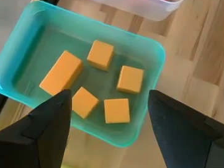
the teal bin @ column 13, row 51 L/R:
Left
